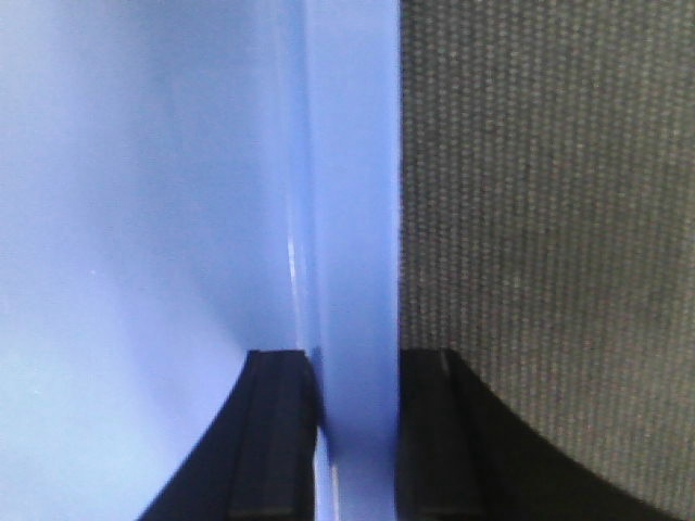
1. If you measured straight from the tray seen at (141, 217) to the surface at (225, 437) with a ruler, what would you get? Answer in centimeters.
6.1 cm
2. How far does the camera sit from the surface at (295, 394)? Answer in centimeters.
8.8 cm
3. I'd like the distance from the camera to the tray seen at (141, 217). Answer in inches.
4.7 in
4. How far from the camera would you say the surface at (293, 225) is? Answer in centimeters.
11.3 cm
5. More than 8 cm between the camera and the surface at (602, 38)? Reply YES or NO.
YES
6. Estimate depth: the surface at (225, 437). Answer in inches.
3.1 in
